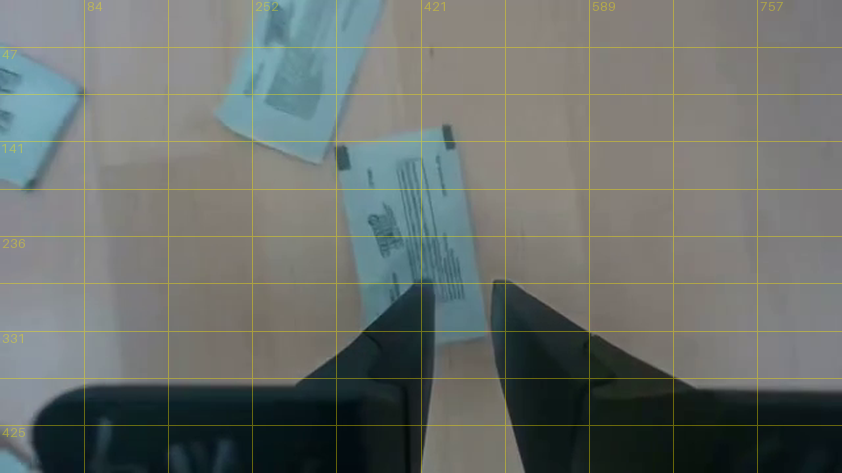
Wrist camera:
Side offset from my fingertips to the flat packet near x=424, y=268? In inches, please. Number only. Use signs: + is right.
-0.4
